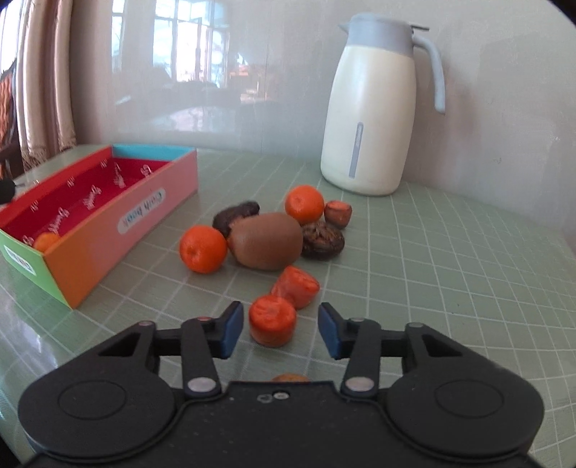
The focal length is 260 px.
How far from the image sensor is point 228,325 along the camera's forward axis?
98 millimetres

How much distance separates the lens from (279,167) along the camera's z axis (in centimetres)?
41.7

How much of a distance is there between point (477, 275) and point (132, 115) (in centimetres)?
73.1

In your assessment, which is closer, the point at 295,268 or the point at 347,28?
the point at 295,268

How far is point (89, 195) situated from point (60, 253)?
220mm

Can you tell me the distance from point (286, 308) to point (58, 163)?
2.012ft

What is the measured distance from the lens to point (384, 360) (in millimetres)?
153

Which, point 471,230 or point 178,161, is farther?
point 471,230

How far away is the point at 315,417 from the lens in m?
0.047

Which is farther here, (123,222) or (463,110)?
(463,110)

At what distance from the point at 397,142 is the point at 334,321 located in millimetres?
300

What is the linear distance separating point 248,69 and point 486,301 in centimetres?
50.5

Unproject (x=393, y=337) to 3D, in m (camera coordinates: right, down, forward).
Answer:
(0.039, 0.032, 0.084)

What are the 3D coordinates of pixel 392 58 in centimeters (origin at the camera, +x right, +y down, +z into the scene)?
(13.7, -23.1, 25.3)

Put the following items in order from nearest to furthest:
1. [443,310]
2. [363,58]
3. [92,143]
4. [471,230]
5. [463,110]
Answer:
[443,310] < [363,58] < [471,230] < [463,110] < [92,143]

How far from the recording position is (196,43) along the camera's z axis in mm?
402

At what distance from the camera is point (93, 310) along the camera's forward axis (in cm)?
16.4

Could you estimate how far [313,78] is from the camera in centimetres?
39.8

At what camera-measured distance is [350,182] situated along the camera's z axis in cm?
34.9

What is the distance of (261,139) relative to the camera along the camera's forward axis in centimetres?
48.6

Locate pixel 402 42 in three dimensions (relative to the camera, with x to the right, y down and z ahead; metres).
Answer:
(0.151, -0.255, 0.241)

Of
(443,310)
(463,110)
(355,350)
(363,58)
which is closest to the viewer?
(355,350)

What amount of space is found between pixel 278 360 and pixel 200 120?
1.646ft
